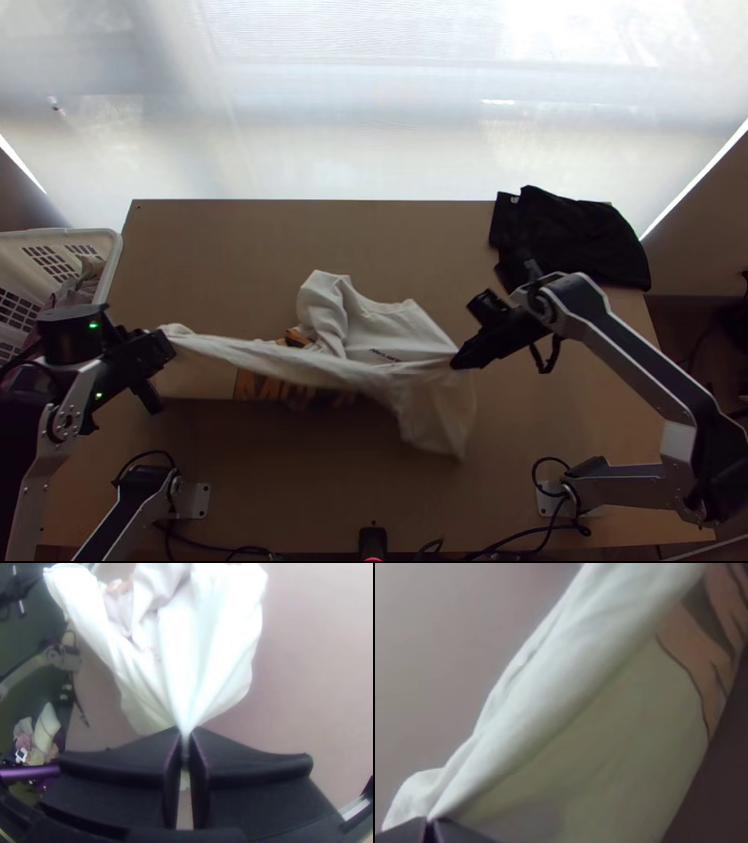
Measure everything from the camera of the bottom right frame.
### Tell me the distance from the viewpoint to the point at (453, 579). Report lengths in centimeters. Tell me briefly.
The point at (453, 579) lies at roughly 39.1 cm from the camera.

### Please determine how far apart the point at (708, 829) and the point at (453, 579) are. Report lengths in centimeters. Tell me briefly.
Taking depth into account, the point at (708, 829) and the point at (453, 579) are 33.6 cm apart.

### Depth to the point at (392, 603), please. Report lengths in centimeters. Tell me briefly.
Seen from the camera, the point at (392, 603) lies at a depth of 41.4 cm.

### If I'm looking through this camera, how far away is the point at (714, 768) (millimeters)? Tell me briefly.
The point at (714, 768) appears at a camera distance of 274 mm.

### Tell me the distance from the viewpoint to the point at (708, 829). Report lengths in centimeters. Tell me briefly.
The range from the camera to the point at (708, 829) is 26.4 cm.

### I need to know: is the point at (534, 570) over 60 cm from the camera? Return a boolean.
false

